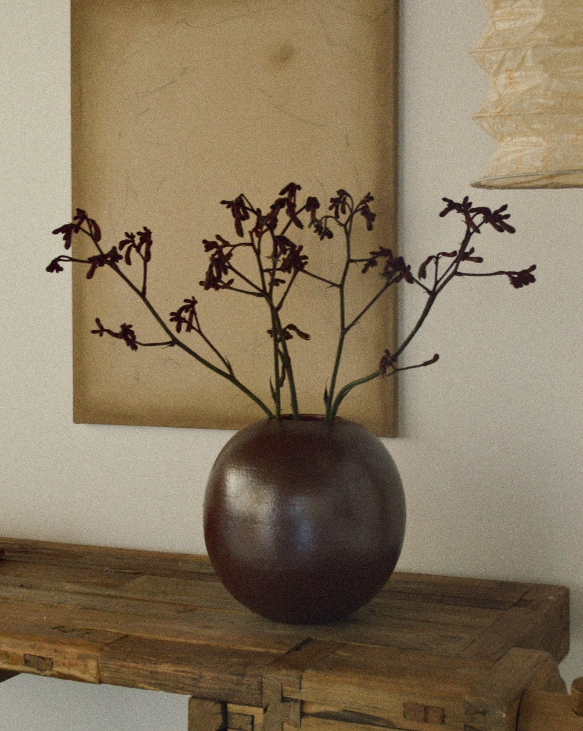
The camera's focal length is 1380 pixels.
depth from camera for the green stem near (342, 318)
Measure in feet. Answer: 6.3 feet
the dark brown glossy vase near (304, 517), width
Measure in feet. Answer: 0.9 feet
